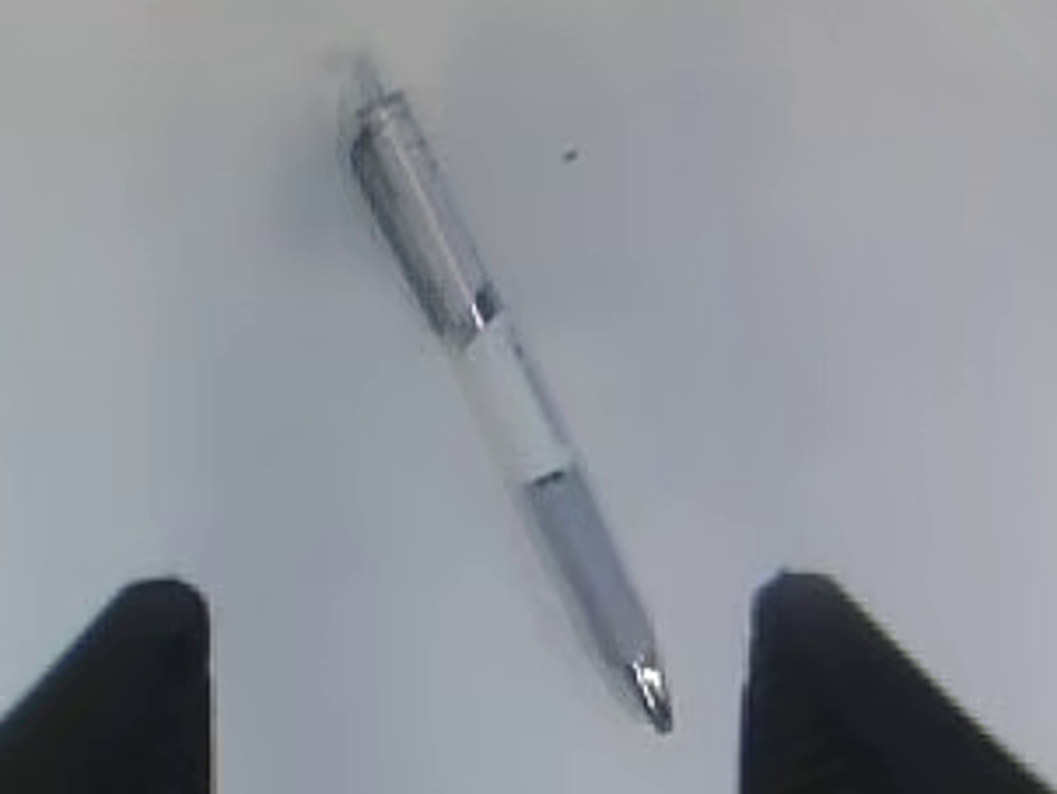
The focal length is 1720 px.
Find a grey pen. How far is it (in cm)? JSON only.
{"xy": [390, 155], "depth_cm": 34.5}
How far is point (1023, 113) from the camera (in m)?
0.40
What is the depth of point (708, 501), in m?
0.36
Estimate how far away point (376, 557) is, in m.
0.34
